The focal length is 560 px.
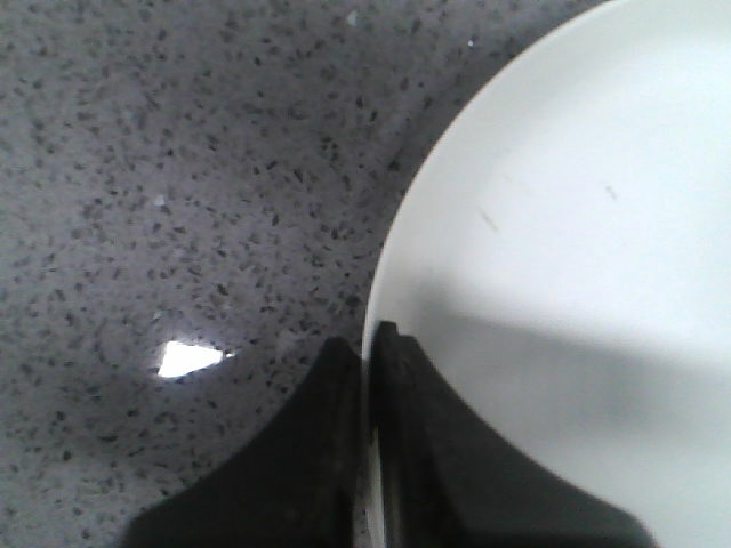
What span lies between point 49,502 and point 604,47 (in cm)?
17.4

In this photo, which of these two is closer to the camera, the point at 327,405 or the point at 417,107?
the point at 327,405

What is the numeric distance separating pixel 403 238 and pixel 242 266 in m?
0.040

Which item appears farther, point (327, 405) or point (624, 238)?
point (624, 238)

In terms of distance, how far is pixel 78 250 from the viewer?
136 millimetres

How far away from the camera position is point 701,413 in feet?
0.472

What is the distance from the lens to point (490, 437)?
8.0 cm

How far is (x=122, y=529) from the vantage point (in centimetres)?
13.4

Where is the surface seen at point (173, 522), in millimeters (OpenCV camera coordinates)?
(-20, 28, 57)

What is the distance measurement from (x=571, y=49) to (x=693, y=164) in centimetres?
4.3

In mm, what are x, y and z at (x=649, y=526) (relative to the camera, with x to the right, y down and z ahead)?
(71, 70, 142)

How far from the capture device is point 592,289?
14.3 cm

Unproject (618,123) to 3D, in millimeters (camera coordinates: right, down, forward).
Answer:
(63, -31, 141)

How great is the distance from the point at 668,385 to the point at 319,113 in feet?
0.367

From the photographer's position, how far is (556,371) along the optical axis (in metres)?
0.143

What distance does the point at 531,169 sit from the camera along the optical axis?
0.141 meters

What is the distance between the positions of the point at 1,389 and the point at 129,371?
3.0 centimetres

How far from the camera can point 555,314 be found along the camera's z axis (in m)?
0.142

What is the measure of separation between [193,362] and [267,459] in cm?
6.9

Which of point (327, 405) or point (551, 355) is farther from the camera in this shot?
point (551, 355)

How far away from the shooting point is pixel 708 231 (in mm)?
143
